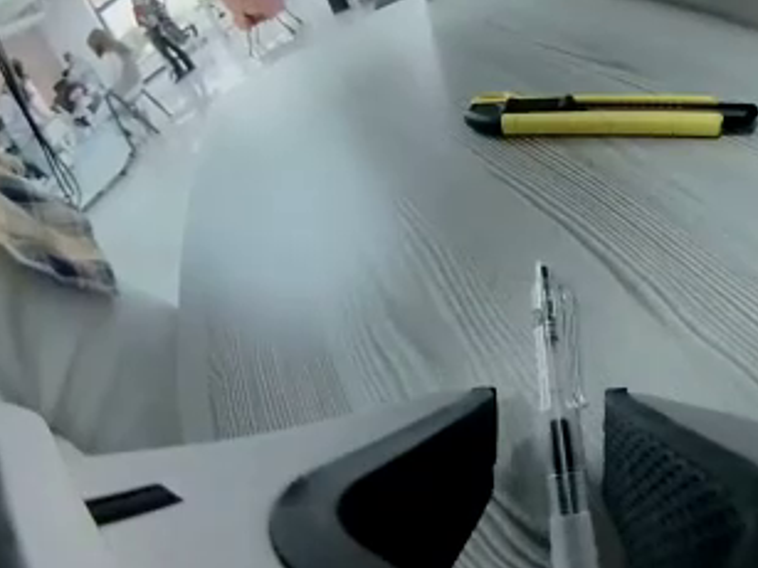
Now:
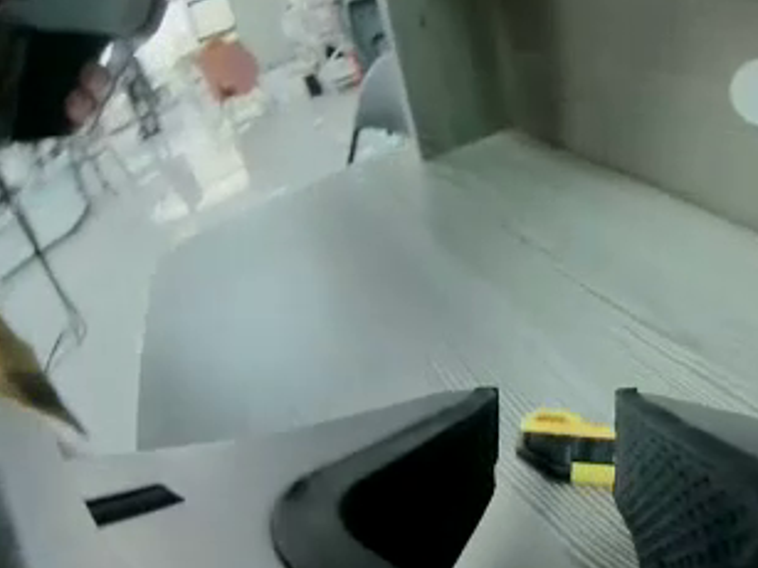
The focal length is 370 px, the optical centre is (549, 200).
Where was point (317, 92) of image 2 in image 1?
[342, 7]
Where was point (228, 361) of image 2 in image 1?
[265, 130]
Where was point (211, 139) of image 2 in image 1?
[242, 70]
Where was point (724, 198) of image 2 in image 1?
out of view
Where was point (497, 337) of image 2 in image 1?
[468, 78]
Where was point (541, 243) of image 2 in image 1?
[516, 30]
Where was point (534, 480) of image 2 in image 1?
[475, 141]
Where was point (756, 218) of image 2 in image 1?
[706, 4]
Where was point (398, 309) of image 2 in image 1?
[397, 76]
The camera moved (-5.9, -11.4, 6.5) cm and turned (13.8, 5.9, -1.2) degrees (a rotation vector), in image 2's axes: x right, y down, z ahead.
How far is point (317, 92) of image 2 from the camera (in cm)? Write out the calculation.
Same point in image 1: (342, 7)
Lens distortion: too large to triangulate
Depth by eye ~ 357.9 cm
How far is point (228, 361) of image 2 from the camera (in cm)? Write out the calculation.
Same point in image 1: (265, 130)
Lens distortion: too large to triangulate
Depth by eye ~ 19.6 cm
